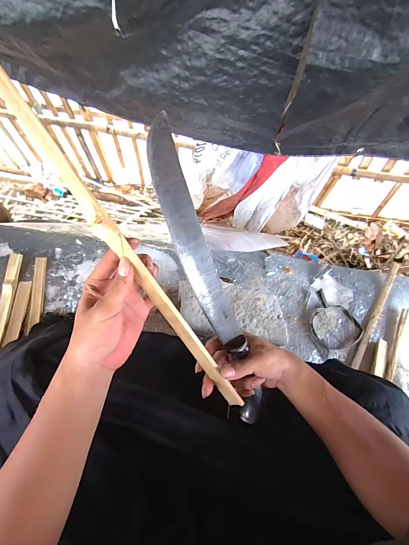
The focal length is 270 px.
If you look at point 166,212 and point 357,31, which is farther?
point 357,31

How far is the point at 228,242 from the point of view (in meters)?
0.998

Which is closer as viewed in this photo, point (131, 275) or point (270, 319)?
point (131, 275)

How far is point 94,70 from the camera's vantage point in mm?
889

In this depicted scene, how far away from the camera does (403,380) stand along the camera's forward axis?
616mm

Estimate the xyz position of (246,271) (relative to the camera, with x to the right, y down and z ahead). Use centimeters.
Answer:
(11.1, -0.3, 72.9)

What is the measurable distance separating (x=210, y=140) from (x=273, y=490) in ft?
3.219

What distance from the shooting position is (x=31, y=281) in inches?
25.65

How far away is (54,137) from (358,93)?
4.522ft

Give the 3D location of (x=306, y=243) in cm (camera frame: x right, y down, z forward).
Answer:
(51.3, -14.8, 137.6)

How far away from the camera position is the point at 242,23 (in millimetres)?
637

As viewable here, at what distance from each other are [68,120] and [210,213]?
2.556 ft

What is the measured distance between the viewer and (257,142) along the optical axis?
3.009 ft

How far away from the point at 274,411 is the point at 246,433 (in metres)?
0.052

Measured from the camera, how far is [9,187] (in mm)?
1667

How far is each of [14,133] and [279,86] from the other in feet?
4.647

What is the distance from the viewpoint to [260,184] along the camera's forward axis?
1065 mm

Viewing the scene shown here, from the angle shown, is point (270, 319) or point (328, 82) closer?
point (270, 319)

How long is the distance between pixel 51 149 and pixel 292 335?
5.257 feet

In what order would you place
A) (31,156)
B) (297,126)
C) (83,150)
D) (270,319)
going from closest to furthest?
(270,319) < (297,126) < (83,150) < (31,156)

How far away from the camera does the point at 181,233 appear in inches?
12.28

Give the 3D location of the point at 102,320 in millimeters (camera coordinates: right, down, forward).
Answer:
(-101, 48, 270)

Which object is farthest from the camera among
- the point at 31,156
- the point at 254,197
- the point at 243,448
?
the point at 31,156
